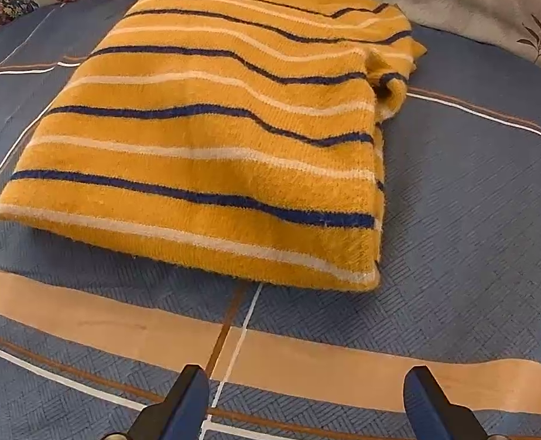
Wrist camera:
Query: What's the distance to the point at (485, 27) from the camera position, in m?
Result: 0.294 m
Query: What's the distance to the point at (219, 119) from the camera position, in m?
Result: 0.153 m
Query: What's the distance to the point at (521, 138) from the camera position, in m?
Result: 0.216 m
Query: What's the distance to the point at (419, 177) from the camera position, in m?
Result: 0.192 m
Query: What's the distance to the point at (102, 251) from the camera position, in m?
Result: 0.168 m
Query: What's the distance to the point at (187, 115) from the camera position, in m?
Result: 0.160 m
